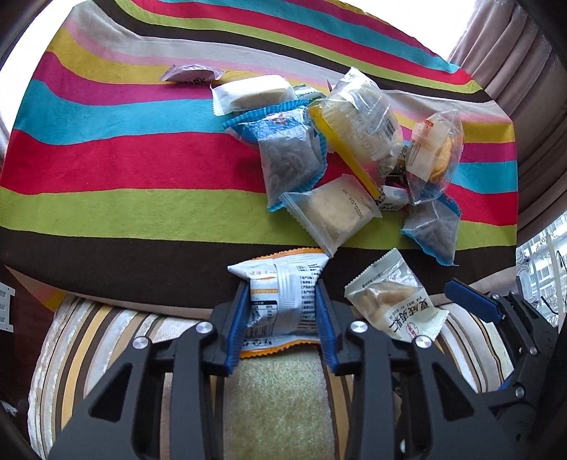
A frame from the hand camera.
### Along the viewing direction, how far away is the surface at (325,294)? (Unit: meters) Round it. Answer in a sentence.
The surface at (325,294) lies at roughly 0.10 meters from the camera.

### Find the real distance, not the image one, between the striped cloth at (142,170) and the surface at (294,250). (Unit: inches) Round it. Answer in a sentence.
A string stretched from the striped cloth at (142,170) to the surface at (294,250) would measure 6 inches.

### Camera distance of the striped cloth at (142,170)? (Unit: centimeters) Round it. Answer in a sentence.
The distance between the lens and the striped cloth at (142,170) is 16 centimeters.

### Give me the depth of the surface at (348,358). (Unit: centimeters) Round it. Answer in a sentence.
The depth of the surface at (348,358) is 7 centimeters.

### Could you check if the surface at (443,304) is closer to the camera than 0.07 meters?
No.

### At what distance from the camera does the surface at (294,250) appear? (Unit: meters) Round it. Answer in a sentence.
From where the picture was taken, the surface at (294,250) is about 0.14 meters away.

